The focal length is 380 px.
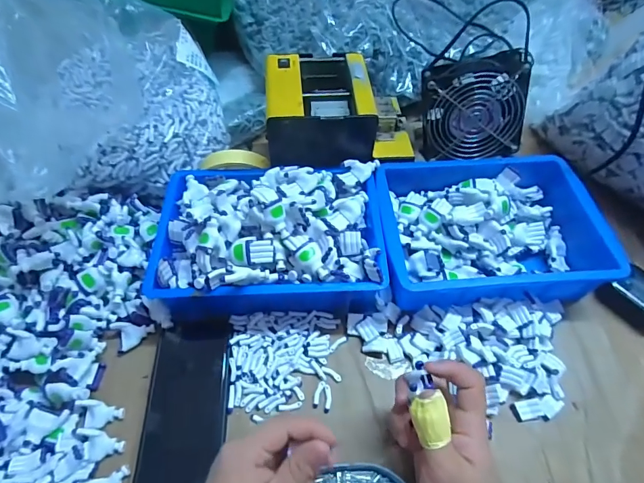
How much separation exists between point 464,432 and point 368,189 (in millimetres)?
271

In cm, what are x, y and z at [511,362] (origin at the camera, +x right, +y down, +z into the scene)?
(19.6, 12.5, 39.3)

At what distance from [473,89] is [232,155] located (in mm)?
304

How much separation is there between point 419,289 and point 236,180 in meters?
0.238

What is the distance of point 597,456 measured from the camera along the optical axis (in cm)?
35.6

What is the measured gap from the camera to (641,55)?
1.425 feet

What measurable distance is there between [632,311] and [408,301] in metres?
0.255

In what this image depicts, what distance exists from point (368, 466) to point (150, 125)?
1.464 feet

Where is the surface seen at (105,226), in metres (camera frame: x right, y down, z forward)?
(-0.254, -0.018, 0.446)

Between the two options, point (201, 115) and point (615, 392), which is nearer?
point (615, 392)

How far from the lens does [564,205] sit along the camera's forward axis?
1.558 ft

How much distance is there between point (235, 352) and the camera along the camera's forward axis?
404 mm

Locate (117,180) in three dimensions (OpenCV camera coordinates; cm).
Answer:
(-24.6, -7.3, 45.6)

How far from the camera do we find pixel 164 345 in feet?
1.337

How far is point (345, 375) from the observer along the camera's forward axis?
15.72 inches

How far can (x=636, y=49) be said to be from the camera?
0.447 metres

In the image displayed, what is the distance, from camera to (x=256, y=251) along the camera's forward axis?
38.2cm

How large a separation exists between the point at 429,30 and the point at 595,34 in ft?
1.070

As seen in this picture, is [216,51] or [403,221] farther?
[216,51]

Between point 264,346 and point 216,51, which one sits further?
point 216,51

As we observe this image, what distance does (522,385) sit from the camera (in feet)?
1.250

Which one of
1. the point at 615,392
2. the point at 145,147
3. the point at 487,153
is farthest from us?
the point at 487,153

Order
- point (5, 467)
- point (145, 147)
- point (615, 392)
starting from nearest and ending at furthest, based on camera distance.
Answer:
1. point (5, 467)
2. point (615, 392)
3. point (145, 147)
